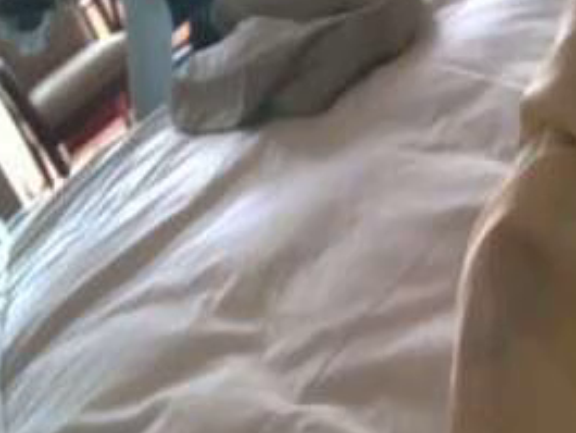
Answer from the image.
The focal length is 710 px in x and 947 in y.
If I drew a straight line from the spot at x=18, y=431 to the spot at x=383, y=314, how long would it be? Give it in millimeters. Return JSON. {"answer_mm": 434}
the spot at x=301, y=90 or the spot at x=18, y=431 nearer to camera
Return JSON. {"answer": "spot at x=18, y=431"}
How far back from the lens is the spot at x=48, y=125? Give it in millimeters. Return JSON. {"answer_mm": 2995}
